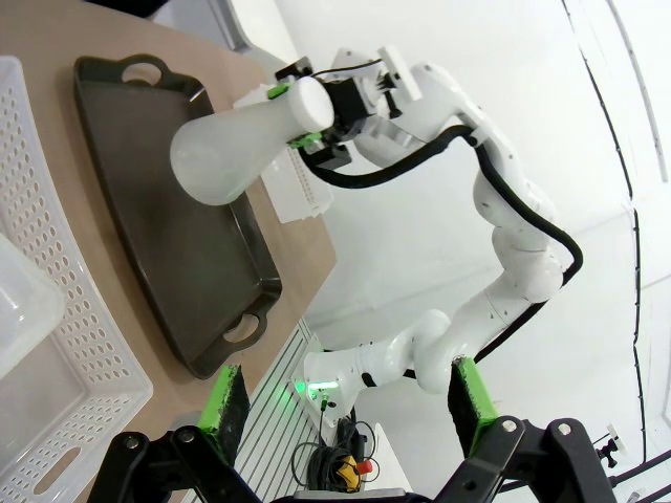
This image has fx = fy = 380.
shallower of the spot at (287, 327) and the spot at (308, 47) = the spot at (287, 327)
spatial distance the spot at (435, 483) to the spot at (287, 327) = 2.00 meters
farther target (the spot at (165, 189), the spot at (451, 209)) = the spot at (451, 209)
